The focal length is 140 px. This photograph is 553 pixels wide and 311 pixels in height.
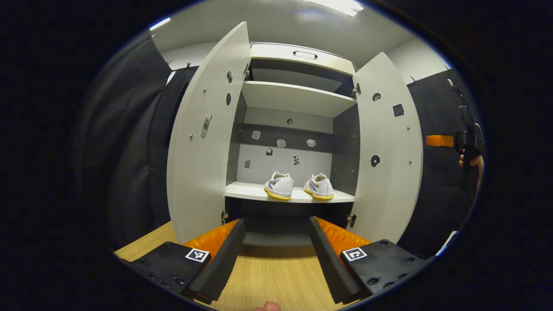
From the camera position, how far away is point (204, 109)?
21.3cm

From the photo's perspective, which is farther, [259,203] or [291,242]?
[259,203]

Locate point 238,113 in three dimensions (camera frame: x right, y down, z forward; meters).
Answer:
(-0.159, -0.214, 0.547)

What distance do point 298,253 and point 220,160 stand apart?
0.554 metres

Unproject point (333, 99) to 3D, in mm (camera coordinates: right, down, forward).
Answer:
(240, -277, 491)

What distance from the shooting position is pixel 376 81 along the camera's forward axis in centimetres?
29.4

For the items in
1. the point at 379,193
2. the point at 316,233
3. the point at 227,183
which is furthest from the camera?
the point at 227,183

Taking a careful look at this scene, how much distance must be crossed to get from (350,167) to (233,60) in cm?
59.9

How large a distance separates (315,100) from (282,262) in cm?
78.8

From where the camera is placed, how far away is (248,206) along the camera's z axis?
665mm

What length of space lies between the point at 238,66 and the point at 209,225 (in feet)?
1.690

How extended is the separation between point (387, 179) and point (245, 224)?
56.3 centimetres

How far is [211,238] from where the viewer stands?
0.093 metres

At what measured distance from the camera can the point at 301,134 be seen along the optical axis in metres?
0.709

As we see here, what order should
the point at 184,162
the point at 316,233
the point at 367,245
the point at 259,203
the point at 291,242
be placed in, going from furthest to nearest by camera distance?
the point at 259,203
the point at 291,242
the point at 184,162
the point at 316,233
the point at 367,245

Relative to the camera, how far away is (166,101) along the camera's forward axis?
685 mm

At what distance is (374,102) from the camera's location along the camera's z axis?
333mm

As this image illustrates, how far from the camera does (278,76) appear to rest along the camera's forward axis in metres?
0.602

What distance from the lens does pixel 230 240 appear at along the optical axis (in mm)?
95

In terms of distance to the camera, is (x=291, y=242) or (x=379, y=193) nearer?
(x=379, y=193)

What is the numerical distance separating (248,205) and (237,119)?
476 mm

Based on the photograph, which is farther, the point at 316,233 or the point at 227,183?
the point at 227,183

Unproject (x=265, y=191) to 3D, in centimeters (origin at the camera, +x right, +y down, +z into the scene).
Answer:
(-4.0, 14.0, 48.6)
